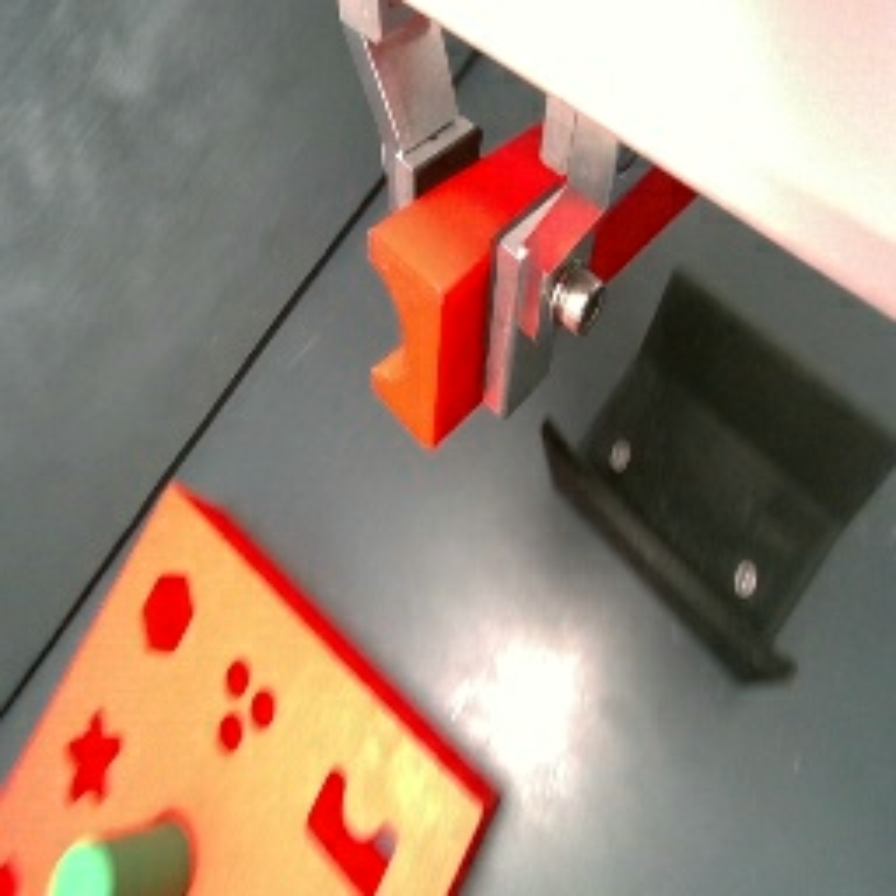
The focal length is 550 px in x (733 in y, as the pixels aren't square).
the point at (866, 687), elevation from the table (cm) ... 0.0
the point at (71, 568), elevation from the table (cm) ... 1.6
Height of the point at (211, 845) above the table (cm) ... 5.0
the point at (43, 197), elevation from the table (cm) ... 11.1
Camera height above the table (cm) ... 31.0
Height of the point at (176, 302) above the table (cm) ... 4.7
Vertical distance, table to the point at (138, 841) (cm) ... 8.1
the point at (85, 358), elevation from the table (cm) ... 6.3
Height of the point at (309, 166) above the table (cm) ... 3.7
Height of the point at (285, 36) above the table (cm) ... 7.7
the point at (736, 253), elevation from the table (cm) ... 0.0
